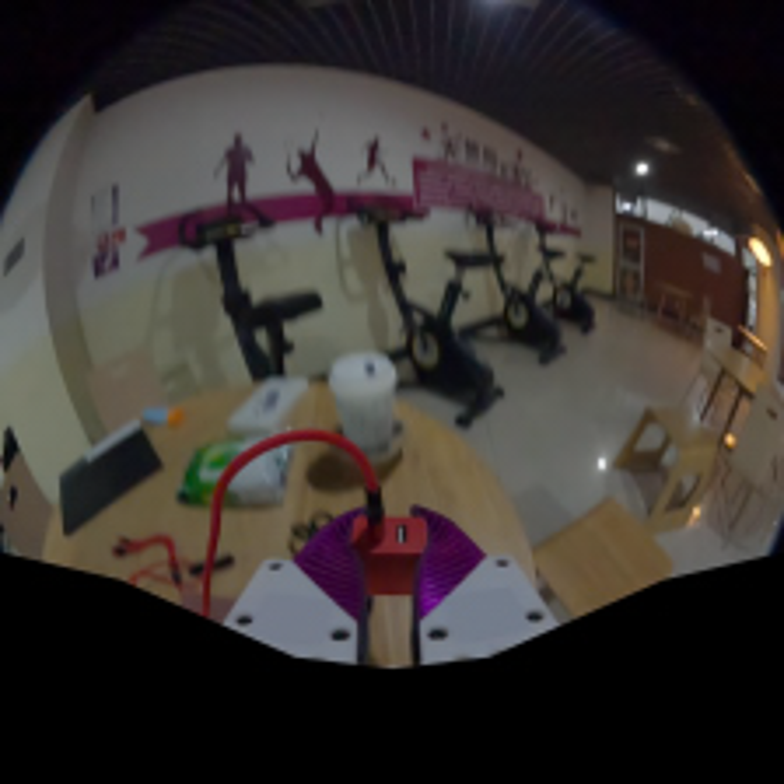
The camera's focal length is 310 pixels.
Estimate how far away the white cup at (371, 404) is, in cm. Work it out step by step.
Real size ≈ 7.3 cm
Endpoints: (337, 404), (393, 404)
Size in the image = 393 - 337 = 56 px
Depth = focal length × real size / size in the image = 310 × 7.3 / 56 = 40.4 cm
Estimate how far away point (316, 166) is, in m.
1.655
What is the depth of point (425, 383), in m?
2.371
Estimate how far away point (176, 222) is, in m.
1.257
